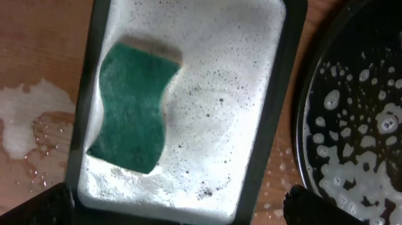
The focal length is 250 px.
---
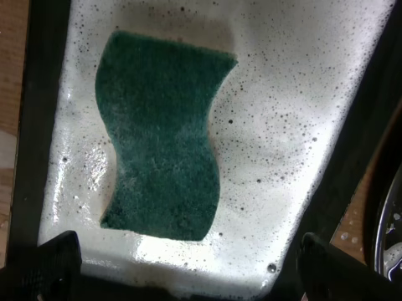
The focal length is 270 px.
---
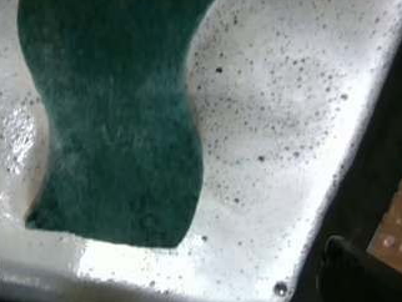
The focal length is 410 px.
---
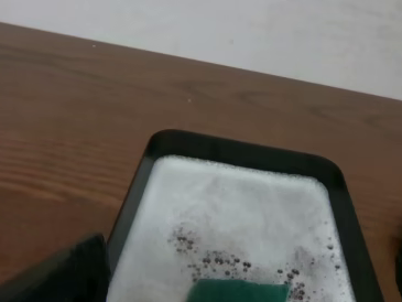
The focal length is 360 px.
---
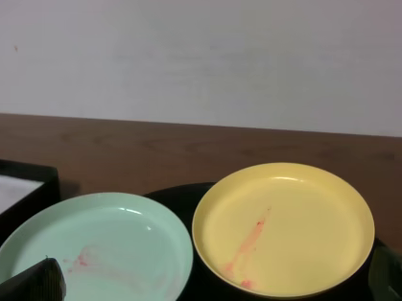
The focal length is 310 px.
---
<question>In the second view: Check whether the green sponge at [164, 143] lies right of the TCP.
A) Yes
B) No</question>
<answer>B</answer>
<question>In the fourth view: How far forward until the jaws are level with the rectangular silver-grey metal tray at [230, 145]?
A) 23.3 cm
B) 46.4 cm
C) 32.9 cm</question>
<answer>A</answer>
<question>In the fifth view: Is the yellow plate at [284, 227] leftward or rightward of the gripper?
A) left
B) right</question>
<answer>B</answer>
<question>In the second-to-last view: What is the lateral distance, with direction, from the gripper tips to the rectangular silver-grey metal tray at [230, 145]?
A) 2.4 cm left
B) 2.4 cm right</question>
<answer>A</answer>
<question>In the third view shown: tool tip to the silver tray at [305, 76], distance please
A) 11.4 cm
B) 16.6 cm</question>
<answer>A</answer>
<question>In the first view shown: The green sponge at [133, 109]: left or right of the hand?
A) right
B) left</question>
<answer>B</answer>
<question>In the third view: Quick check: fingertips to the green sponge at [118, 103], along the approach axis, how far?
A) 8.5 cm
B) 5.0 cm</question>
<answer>A</answer>
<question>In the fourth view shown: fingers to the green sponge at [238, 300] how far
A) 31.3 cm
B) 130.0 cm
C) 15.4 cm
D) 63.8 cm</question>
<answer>C</answer>
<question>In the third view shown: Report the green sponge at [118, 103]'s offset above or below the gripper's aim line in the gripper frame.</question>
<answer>0.1 cm up</answer>
